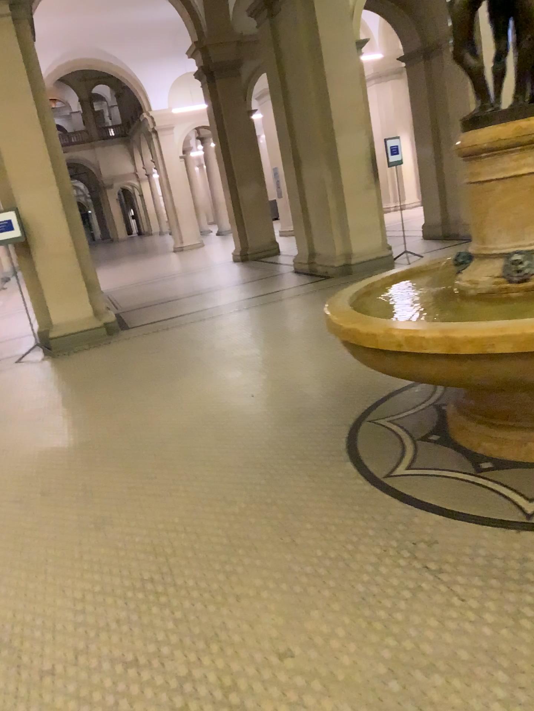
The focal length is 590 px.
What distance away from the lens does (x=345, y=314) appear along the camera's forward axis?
2.78 metres

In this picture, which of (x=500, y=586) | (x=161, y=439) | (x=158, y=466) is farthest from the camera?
(x=161, y=439)

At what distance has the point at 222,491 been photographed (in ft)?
9.88

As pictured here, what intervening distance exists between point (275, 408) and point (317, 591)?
6.36ft

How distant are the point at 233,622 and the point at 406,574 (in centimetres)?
63

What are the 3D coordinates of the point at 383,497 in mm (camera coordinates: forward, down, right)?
(2656, 674, 532)

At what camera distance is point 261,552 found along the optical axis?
2424 mm

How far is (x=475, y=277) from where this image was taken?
2.80m

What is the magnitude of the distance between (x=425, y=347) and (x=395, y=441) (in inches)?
39.8

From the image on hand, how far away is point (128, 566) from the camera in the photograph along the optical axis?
2506mm

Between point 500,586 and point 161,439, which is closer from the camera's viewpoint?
point 500,586

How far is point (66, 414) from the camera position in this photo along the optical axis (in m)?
4.75

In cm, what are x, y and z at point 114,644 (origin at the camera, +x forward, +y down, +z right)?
(207, 104, -53)

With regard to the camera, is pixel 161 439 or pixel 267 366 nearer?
pixel 161 439

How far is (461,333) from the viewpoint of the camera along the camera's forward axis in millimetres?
2152

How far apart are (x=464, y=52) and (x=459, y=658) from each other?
7.92ft

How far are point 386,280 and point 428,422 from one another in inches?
34.1

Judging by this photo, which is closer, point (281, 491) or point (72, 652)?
point (72, 652)

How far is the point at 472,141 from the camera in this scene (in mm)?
2623

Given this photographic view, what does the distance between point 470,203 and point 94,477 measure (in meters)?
2.54

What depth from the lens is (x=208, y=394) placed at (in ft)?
14.8

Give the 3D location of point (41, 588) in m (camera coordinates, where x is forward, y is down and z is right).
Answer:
(2.46, 1.01, -0.94)

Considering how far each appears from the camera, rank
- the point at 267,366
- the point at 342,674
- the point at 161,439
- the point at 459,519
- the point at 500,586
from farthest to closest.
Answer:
the point at 267,366, the point at 161,439, the point at 459,519, the point at 500,586, the point at 342,674
